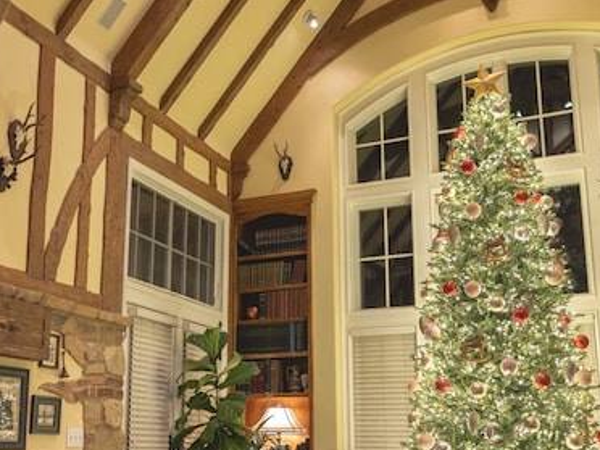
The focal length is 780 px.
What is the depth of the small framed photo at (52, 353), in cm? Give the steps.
Endpoints: (59, 334), (47, 368)
Physical size ≈ 24.5 cm
Apparent size = √((59 - 47)² + (368 - 334)²) = 36 px
Depth = focal length × physical size / apparent size = 780 × 24.5 / 36 = 530.8 cm
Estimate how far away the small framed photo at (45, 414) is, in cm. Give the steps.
Endpoints: (45, 395), (45, 434)
Physical size ≈ 25.3 cm
Apparent size = 434 - 395 = 39 px
Depth = focal length × physical size / apparent size = 780 × 25.3 / 39 = 506.0 cm
